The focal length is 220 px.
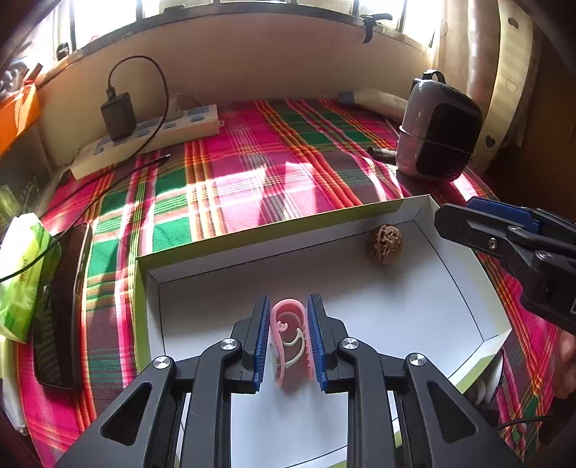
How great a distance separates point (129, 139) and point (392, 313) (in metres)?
0.374

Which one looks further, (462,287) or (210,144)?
(210,144)

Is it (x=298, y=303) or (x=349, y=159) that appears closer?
(x=298, y=303)

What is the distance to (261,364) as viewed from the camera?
0.250 ft

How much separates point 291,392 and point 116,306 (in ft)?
0.464

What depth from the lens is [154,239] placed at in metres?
0.166

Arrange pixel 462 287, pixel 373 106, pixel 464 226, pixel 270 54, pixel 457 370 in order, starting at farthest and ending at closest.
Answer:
1. pixel 373 106
2. pixel 270 54
3. pixel 462 287
4. pixel 457 370
5. pixel 464 226

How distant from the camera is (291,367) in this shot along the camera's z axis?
11.9cm

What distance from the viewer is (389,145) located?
11.85 inches

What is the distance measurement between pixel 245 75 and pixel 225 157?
0.764 feet

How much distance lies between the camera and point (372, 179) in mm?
235

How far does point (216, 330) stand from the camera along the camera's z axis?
0.421 feet

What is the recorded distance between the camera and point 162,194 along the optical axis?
19.8 cm

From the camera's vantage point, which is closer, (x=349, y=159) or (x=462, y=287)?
(x=462, y=287)

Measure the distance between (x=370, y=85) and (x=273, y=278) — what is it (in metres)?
0.511

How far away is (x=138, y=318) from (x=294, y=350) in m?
0.091

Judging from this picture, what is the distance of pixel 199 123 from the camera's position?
253 millimetres

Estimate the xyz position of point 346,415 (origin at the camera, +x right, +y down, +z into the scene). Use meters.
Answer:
(0.035, 0.103, 0.102)

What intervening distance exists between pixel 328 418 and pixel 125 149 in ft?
1.221

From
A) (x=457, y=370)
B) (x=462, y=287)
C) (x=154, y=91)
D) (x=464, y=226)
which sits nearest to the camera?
(x=464, y=226)

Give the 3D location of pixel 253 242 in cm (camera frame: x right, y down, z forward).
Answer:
(-2.2, -0.1, 14.4)

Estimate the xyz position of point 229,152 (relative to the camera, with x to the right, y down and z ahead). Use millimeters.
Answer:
(-70, -112, 247)

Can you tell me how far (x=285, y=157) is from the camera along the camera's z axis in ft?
0.797
